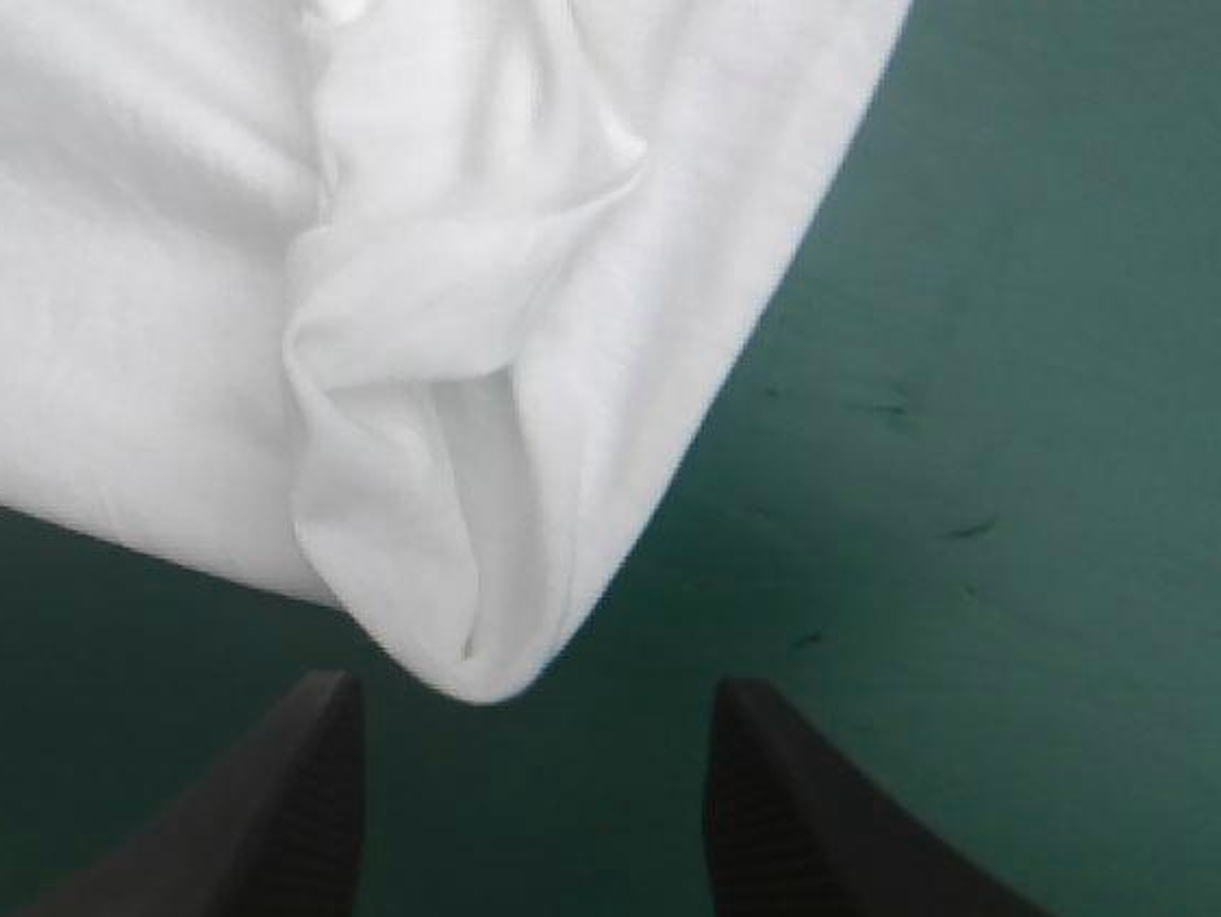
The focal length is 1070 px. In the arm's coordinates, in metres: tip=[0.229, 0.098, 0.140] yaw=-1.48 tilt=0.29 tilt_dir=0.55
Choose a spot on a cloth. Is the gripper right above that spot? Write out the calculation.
Cloth: at (355, 305)
Going straight down, the gripper lands at: (568, 651)
Offset right in the picture: about -0.034 m
Offset up in the picture: about 0.052 m
Picture right, in the arm's axes = (cos(yaw), sin(yaw)) = (cos(-1.48), sin(-1.48)) = (0.091, -0.996)
Picture up, in the arm's axes = (-sin(yaw), cos(yaw)) = (0.996, 0.091)
Move = offset right * picture right + offset up * picture up = -0.034 * (0.091, -0.996) + 0.052 * (0.996, 0.091) = (0.049, 0.039) m
Target = tip + move = (0.229, 0.098) + (0.049, 0.039) = (0.278, 0.137) m
Distance to move = sqrt(0.049^2 + 0.039^2) = 0.063 m
Lined up (within 0.02 m)? 0.063 >= 0.02, so no
